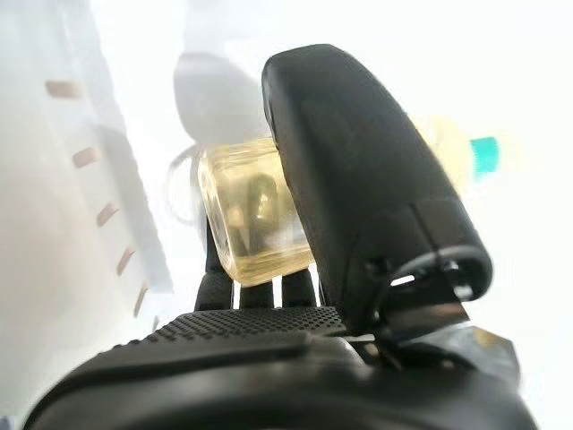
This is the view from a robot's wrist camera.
> How far off is the point at <529, 336> from whoever took this picture (millimeters)?
260 millimetres
> Estimate the distance from the camera to the point at <544, 327>. I need it in millimeters.
248 millimetres
> Distance from the point at <529, 336> to the point at <545, 277> (millimeters)?
66 millimetres
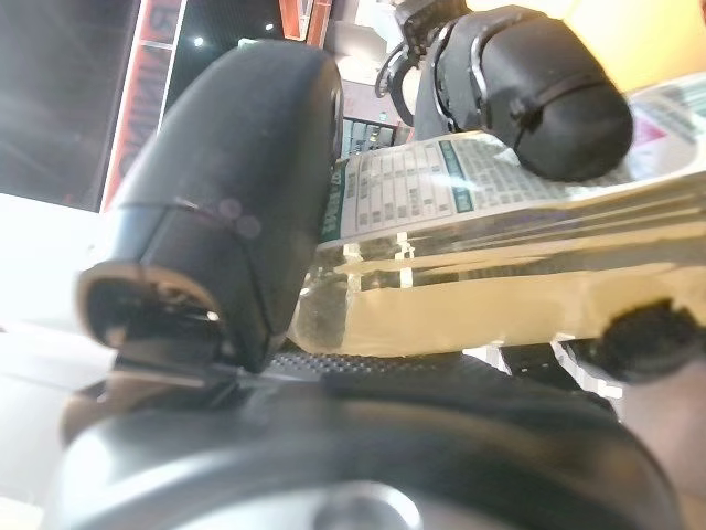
> How far off is the point at <159, 405> from whoever took this picture (millimeters)?
52 millimetres
> Estimate the distance from the camera to the point at <153, 328>. I need it in millimeters.
55 millimetres
> Distance from the point at <203, 407> to the point at <186, 354> (millimeters)?
9 millimetres
